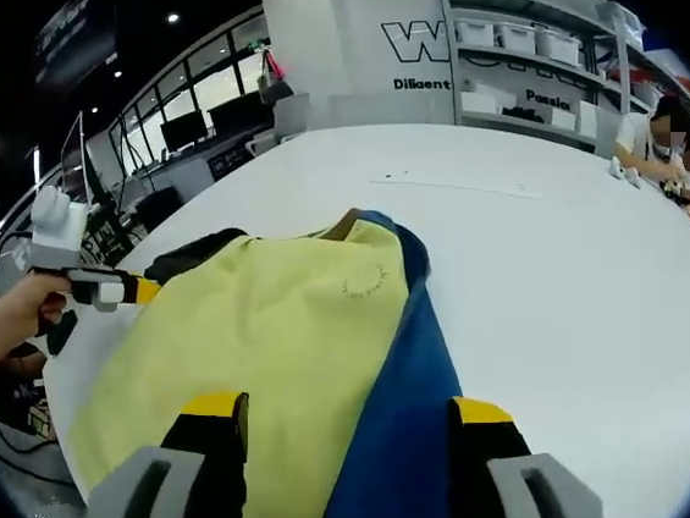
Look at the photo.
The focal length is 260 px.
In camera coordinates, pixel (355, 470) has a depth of 89 mm.
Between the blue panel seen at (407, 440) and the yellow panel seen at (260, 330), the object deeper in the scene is the yellow panel.
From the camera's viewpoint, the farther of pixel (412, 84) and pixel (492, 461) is pixel (412, 84).
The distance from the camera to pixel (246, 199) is 455 mm.
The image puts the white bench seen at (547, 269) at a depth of 197 mm.
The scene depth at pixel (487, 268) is 214 mm.
